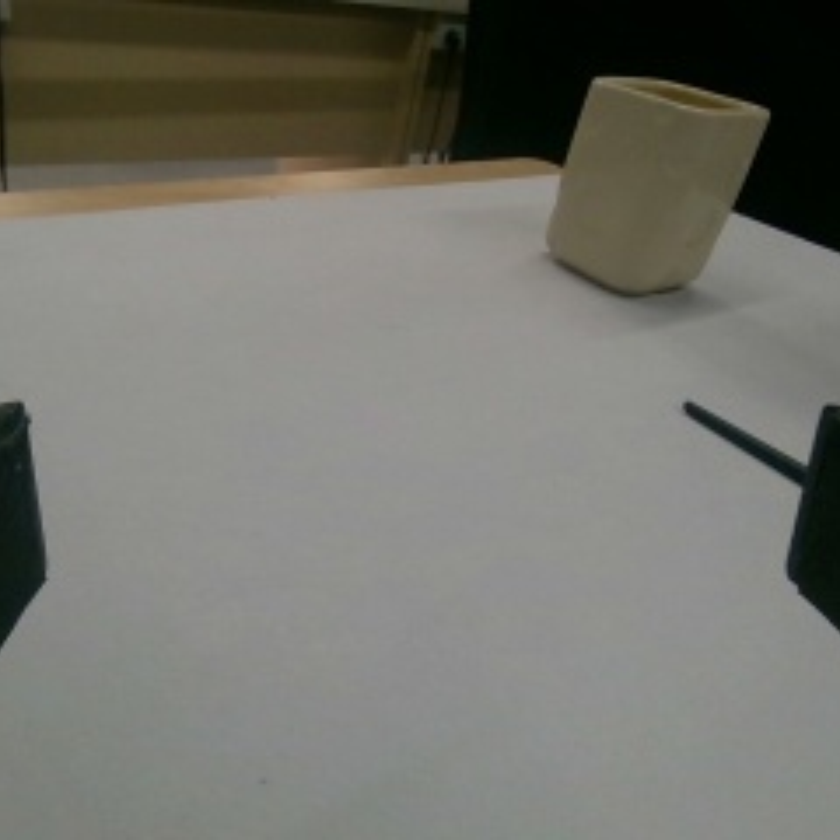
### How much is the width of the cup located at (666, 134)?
Just about 3.8 in.

